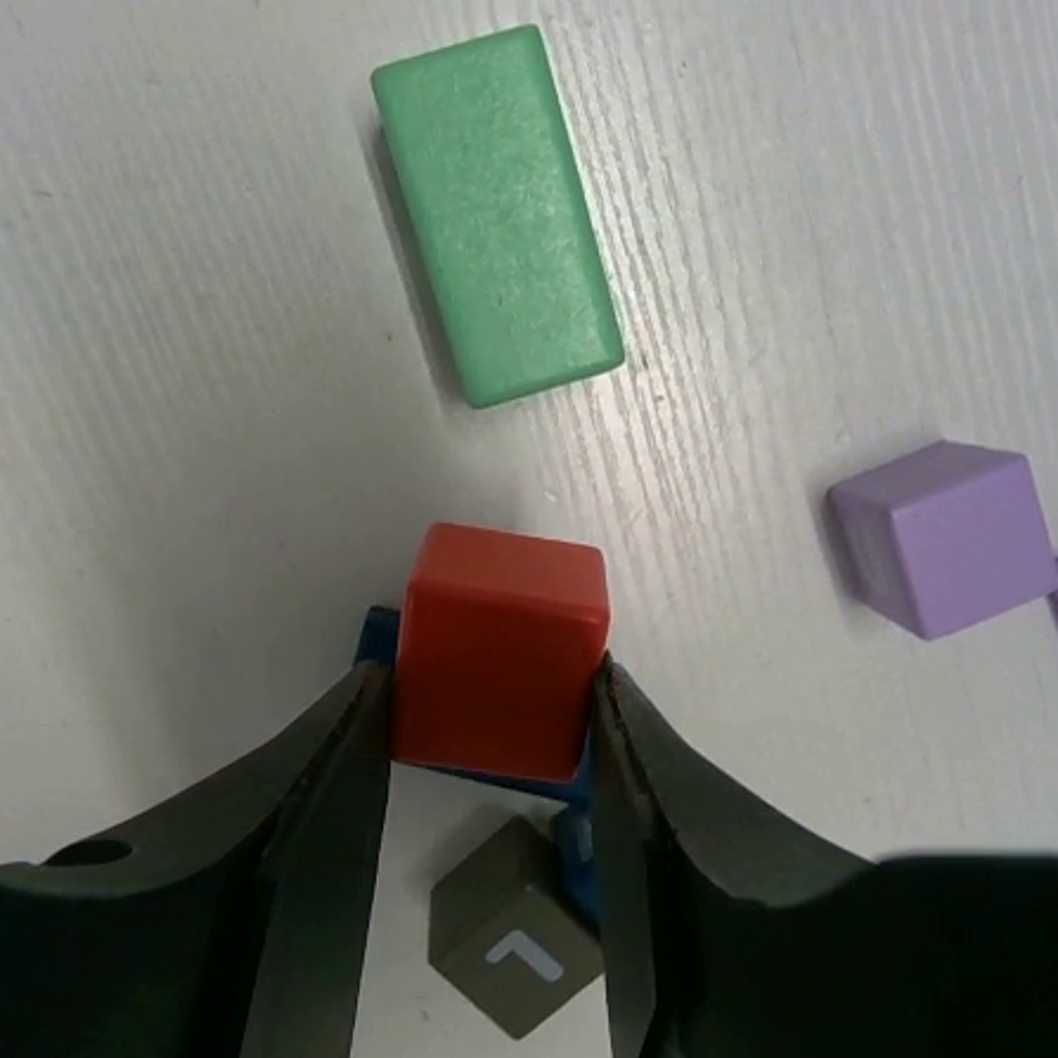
Does moving the green brick near (474, 128) leftward, as the camera sees it, eat into the gap between it and the lilac cube near (947, 543)? no
To crop this photo so the green brick near (474, 128) stays in but the lilac cube near (947, 543) is cut off, which side should I trim from, right or left? right
After turning the picture upside down, would the green brick near (474, 128) end up nearer the top edge than the red-orange cube near (507, 614)? no
Rotate this image 180 degrees: would the red-orange cube near (507, 614) then appear higher than the green brick near (474, 128)? yes
